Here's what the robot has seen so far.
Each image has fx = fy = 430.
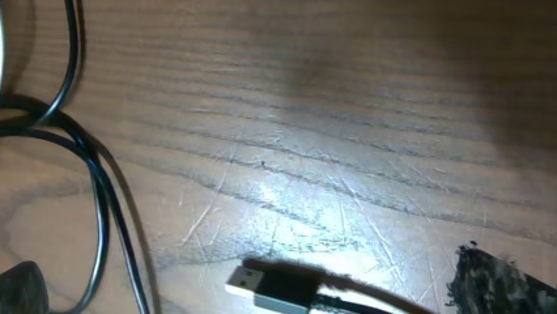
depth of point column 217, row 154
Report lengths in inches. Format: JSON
{"result_in": 6.5}
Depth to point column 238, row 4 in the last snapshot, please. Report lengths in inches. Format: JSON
{"result_in": 5.9}
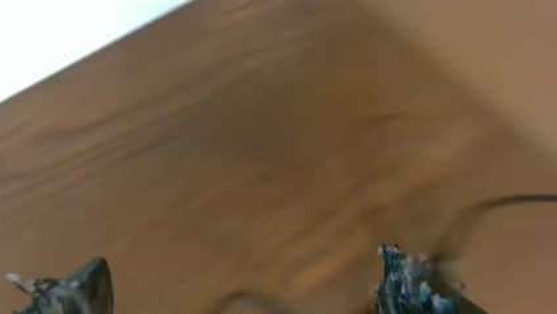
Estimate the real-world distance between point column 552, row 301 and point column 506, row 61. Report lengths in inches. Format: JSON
{"result_in": 8.2}
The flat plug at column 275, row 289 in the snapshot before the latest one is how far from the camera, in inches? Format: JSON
{"result_in": 6.5}
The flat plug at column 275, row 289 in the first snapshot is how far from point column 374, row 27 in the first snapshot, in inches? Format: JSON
{"result_in": 4.0}
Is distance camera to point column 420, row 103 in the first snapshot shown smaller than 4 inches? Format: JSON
{"result": false}
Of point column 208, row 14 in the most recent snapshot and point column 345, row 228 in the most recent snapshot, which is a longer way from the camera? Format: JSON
{"result": "point column 208, row 14 in the most recent snapshot"}
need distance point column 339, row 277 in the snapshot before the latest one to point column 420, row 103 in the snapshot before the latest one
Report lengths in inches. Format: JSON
{"result_in": 2.7}
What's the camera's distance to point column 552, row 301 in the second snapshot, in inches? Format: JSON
{"result_in": 14.2}
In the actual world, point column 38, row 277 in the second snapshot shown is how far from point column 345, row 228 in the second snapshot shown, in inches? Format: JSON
{"result_in": 11.0}
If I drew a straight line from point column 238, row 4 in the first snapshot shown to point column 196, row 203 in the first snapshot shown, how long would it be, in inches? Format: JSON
{"result_in": 3.1}
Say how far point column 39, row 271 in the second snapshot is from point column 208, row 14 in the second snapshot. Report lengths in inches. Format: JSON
{"result_in": 13.2}
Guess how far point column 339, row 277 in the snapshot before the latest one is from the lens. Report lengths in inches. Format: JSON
{"result_in": 6.3}
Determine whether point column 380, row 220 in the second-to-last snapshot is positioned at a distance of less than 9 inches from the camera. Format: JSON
{"result": true}
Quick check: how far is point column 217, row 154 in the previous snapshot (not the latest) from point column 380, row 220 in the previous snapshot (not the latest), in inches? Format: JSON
{"result_in": 2.6}
